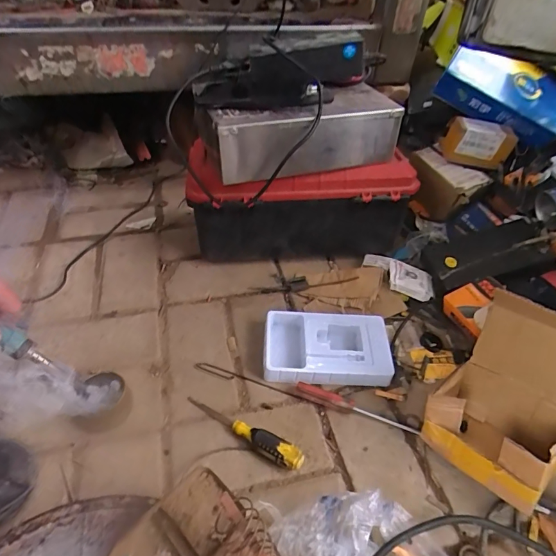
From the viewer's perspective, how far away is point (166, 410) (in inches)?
20.41

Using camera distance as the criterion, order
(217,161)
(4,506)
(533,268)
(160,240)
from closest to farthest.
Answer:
(4,506) → (217,161) → (533,268) → (160,240)

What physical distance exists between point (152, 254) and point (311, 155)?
0.340 m

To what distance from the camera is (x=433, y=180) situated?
0.736 metres

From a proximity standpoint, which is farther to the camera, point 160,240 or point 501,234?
point 160,240

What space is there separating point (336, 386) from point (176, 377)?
0.221 metres

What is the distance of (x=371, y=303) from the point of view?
2.093ft

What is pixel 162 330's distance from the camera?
598 mm

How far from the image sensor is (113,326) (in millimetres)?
597

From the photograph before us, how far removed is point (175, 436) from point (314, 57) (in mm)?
560

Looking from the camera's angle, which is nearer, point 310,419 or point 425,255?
point 310,419

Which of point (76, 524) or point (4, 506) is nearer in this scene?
point (76, 524)

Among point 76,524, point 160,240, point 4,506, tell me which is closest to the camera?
point 76,524

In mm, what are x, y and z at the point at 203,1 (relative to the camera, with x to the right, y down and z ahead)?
(-137, -509, 734)

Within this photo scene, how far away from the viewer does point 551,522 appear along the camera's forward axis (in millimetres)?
429

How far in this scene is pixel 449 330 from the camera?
61.5 cm

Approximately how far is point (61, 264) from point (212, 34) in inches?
18.73

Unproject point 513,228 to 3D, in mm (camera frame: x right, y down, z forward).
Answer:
(404, -85, 683)

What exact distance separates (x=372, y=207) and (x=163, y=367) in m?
0.397

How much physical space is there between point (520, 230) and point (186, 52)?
0.660 meters

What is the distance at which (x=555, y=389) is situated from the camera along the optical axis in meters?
0.439

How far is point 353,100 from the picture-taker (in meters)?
0.605

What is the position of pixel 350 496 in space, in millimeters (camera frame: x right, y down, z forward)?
(72, 217, 396)
